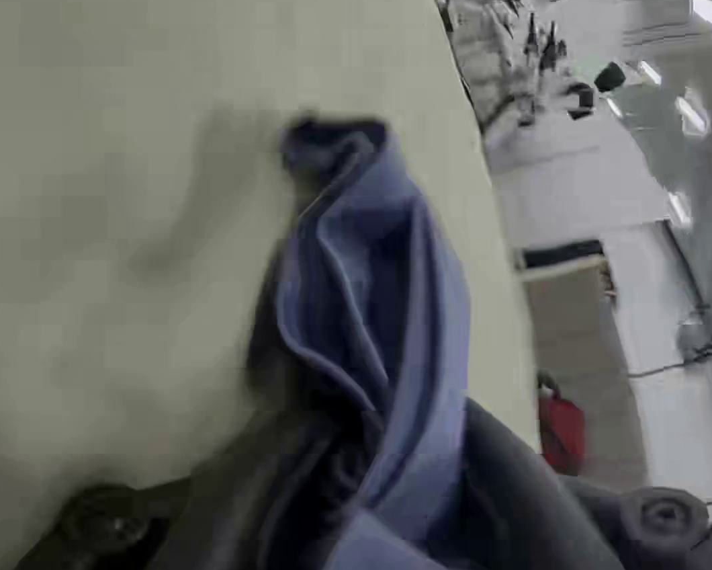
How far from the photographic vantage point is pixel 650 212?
8.412ft

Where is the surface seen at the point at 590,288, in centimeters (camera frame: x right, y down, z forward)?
(94.8, 5.6, 137.5)

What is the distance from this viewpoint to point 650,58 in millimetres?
4014

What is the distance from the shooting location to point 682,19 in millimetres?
3364

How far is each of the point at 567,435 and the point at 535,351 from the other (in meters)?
0.39

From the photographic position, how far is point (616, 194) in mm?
2810

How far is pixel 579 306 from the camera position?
1.35m

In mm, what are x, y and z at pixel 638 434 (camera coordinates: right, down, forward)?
(862, 532, 954)

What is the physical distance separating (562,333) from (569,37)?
541.2 cm

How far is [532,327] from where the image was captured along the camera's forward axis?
1.39m

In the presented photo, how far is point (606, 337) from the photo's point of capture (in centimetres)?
121.4

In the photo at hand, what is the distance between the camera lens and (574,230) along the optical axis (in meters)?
2.86

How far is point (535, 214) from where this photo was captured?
314.8cm

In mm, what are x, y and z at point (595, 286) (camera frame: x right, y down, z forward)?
(970, 50, 1372)
